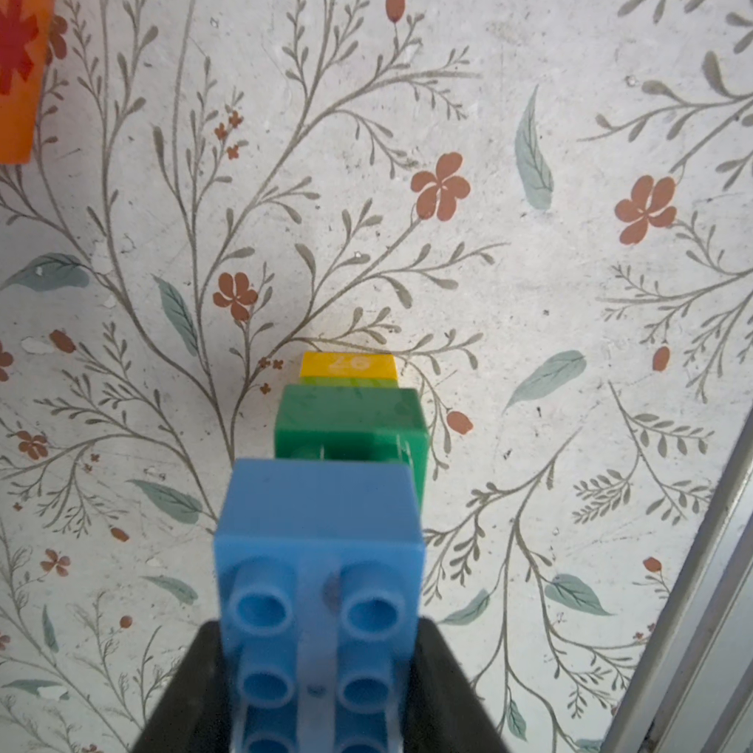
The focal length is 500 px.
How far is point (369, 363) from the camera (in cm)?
16.1
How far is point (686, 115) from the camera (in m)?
0.137
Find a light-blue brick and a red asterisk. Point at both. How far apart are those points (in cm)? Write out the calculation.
Light-blue brick: pixel (321, 527), depth ≈ 7.6 cm
Red asterisk: pixel (6, 50), depth ≈ 12.4 cm
Gap in the image plane ≈ 12.6 cm
Depth gap = 12.4 − 7.6 = 4.8 cm
Total distance = √(gap in the image plane² + depth gap²) = √(12.6² + 4.8²) = 13.5 cm
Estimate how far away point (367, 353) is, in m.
0.170
